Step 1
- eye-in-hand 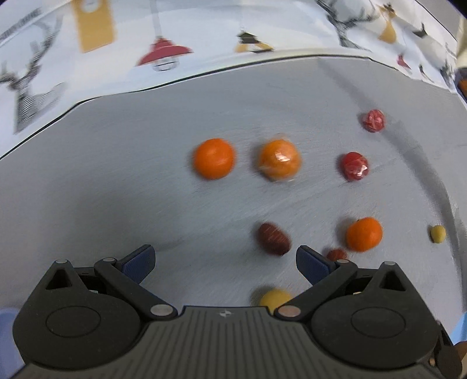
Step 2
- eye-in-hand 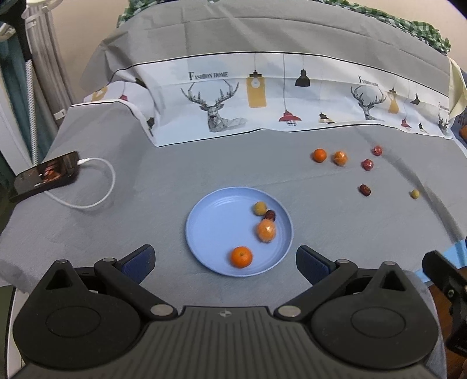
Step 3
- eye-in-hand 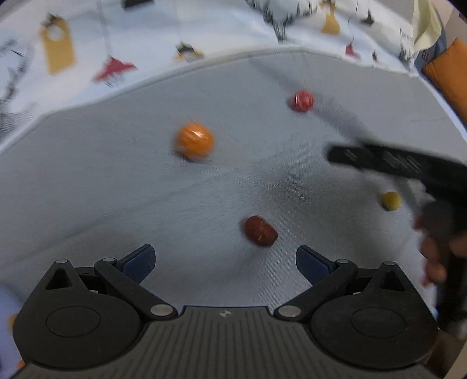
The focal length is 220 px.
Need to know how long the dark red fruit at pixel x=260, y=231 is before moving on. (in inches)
1.4 inches
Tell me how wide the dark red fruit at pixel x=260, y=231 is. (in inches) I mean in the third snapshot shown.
0.9 inches
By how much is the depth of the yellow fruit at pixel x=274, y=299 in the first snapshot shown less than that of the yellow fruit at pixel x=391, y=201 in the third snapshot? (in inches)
2.7 inches
